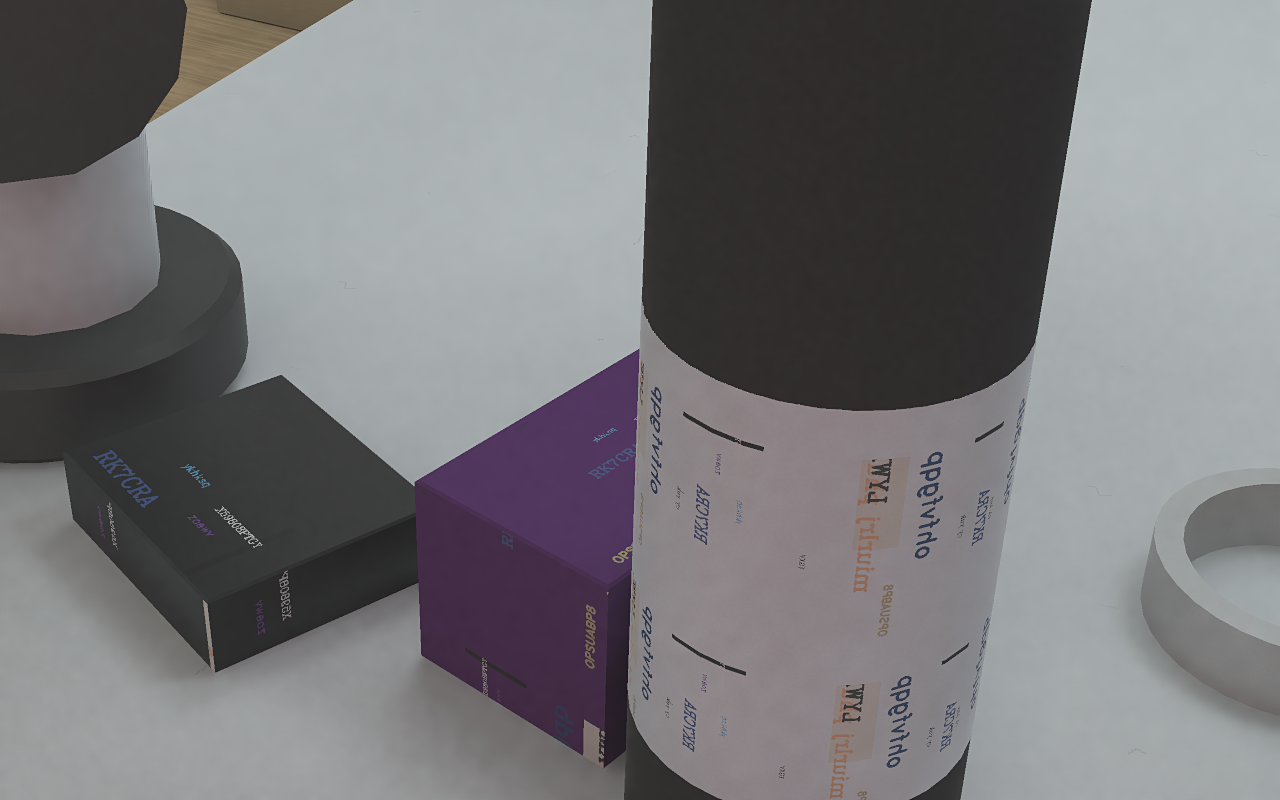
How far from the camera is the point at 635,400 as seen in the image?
1.860 feet

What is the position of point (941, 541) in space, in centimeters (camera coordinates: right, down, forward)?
(6.5, 3.1, 42.3)

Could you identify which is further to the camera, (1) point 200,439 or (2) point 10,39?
(1) point 200,439

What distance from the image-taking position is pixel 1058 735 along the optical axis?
1.788ft

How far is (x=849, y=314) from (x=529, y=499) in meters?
0.162

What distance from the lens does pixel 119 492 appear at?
0.583m

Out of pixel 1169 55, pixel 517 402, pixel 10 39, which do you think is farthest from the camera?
pixel 1169 55

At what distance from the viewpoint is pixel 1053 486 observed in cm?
64.7

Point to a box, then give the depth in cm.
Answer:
[247,518], 57.4 cm

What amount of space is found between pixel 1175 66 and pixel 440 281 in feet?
1.347

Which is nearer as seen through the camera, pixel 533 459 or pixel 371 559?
pixel 533 459

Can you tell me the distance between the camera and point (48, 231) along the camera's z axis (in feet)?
2.047

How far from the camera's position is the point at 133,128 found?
1.961 feet

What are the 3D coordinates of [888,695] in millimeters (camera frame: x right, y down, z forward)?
(56, 67, 442)

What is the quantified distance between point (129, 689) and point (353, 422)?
146 millimetres

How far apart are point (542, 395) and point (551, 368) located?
0.72 inches

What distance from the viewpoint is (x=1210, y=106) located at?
912 millimetres

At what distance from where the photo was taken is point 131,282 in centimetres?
65.4
